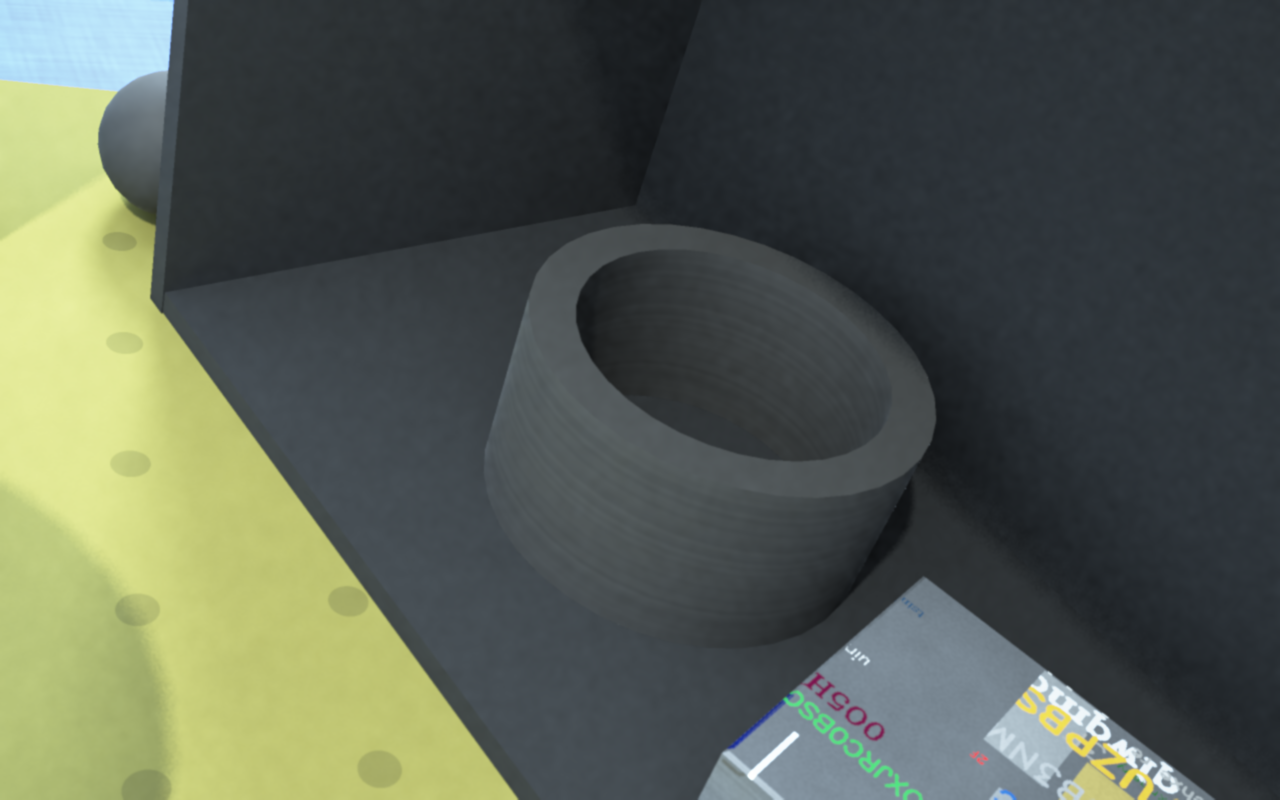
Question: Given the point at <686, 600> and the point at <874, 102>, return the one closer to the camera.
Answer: point at <686, 600>

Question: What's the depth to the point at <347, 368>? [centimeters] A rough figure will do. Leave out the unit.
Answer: 35

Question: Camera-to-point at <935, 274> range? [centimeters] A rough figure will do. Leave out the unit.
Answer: 37

